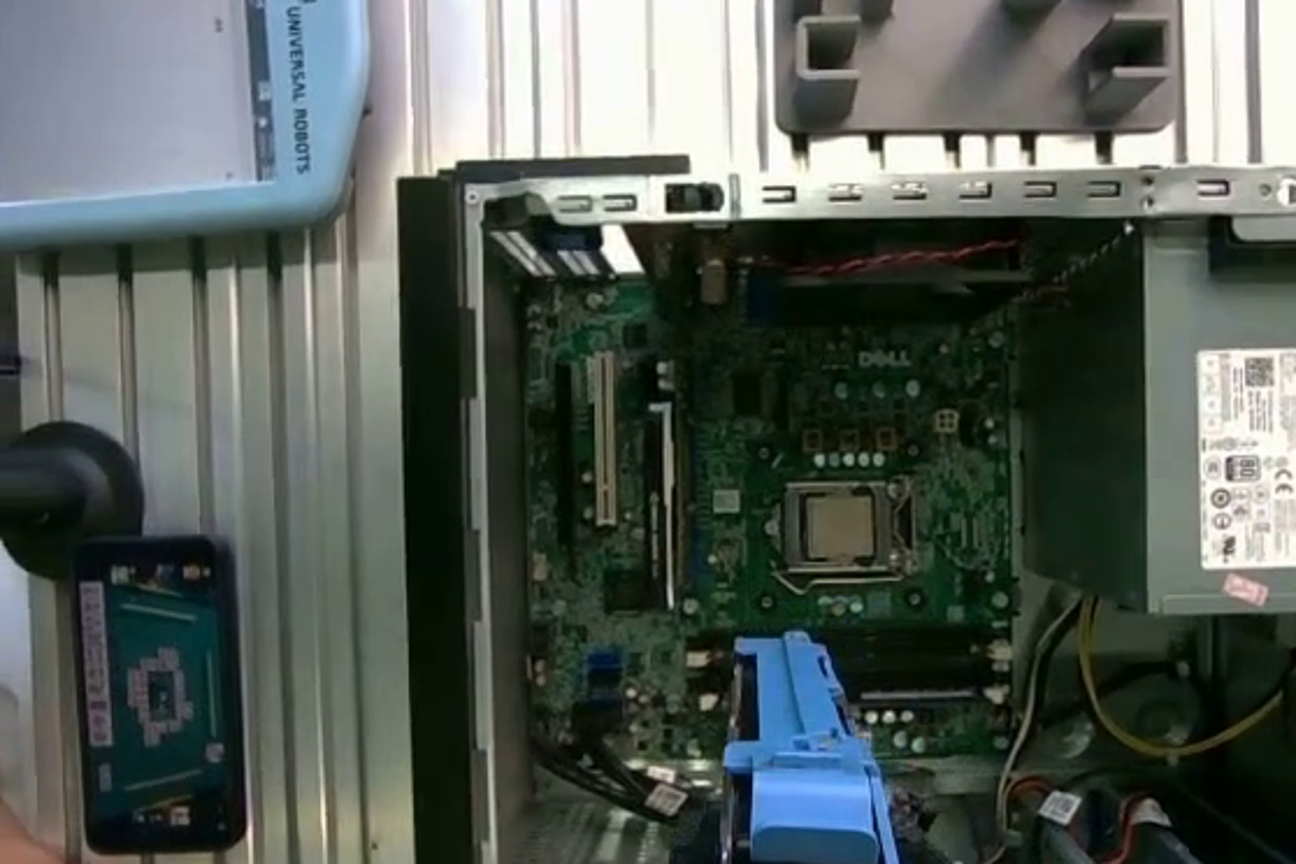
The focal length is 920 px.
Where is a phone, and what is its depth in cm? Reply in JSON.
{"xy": [152, 595], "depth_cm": 47.0}
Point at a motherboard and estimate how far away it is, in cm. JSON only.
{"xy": [746, 472], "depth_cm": 46.6}
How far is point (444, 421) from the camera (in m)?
0.310
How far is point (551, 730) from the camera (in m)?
0.463
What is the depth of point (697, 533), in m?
0.466
